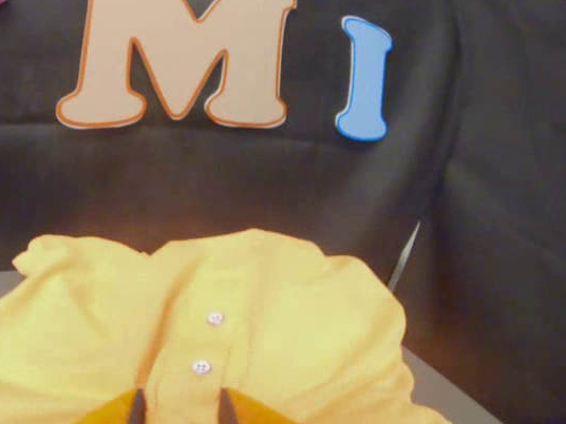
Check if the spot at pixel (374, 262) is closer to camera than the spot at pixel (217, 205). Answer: No
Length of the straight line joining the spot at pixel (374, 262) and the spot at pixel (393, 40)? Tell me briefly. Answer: Roughly 57.6 cm.
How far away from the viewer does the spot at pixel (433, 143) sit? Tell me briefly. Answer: It's 76.5 cm away.
